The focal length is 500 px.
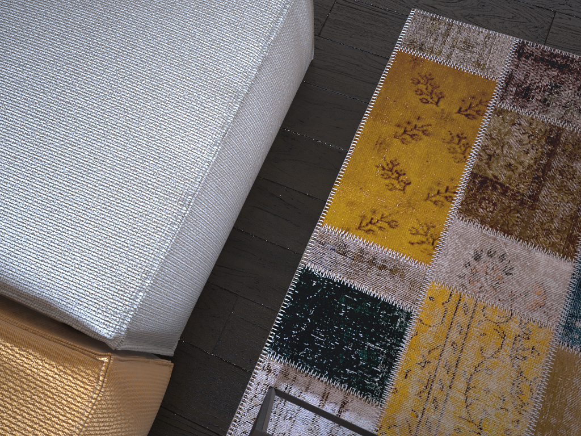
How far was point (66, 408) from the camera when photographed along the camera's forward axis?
814 millimetres

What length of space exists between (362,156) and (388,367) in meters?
0.52

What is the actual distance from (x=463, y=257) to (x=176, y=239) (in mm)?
675

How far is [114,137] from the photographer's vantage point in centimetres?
94

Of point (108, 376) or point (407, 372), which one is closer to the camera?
point (108, 376)

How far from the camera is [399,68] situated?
1.36 meters

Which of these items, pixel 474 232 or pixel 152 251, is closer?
pixel 152 251

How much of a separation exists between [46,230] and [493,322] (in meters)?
0.96

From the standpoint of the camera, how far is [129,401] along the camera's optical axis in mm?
906

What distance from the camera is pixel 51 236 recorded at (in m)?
0.90

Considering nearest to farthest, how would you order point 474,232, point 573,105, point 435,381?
1. point 435,381
2. point 474,232
3. point 573,105

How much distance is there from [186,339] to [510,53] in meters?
1.12

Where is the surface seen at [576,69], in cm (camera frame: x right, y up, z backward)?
(75, 40, -132)

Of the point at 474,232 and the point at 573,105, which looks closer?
the point at 474,232

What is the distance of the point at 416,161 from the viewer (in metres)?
1.28

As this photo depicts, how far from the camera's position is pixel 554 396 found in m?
1.09

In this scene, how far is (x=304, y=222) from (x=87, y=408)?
25.5 inches

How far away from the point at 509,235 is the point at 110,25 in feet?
3.27

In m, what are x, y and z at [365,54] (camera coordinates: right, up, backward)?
(0.21, 0.46, -1.39)

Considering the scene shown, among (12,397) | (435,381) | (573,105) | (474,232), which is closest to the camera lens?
(12,397)

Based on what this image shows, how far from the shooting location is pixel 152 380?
1.03 meters

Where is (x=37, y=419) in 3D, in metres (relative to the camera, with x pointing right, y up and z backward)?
(-0.40, -0.32, -0.80)

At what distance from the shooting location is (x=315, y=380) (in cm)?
114
